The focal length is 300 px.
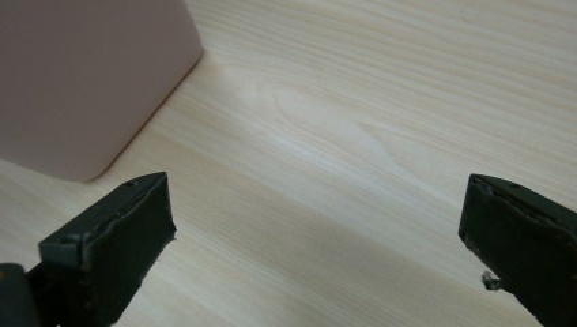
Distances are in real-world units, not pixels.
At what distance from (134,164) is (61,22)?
97mm

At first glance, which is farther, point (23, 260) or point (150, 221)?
point (23, 260)

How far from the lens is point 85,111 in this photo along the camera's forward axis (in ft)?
0.579

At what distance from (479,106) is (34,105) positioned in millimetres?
270

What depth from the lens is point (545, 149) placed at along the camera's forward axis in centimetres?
18.7

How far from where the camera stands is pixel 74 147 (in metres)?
0.184

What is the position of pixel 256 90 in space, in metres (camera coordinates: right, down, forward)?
(-0.023, -0.056, 0.225)

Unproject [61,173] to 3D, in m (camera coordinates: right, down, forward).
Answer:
(-0.145, 0.006, 0.189)

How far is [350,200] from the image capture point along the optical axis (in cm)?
18.7

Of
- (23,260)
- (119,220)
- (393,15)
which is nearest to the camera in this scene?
(119,220)

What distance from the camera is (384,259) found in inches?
6.78

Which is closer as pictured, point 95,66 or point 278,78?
point 95,66

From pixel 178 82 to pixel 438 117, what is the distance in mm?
197

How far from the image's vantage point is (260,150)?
206 mm

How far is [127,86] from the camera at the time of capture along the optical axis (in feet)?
0.635

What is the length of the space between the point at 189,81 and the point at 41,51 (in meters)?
0.102

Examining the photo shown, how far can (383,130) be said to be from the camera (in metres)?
0.203
